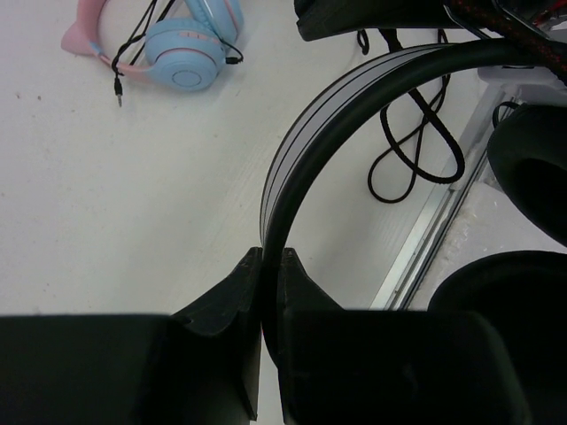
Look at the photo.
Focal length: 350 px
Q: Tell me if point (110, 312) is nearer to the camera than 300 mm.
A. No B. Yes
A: A
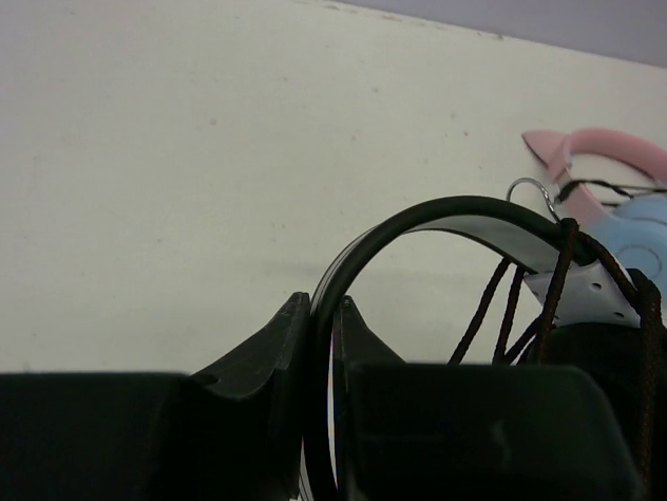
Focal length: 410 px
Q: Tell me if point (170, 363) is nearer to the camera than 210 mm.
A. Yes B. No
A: B
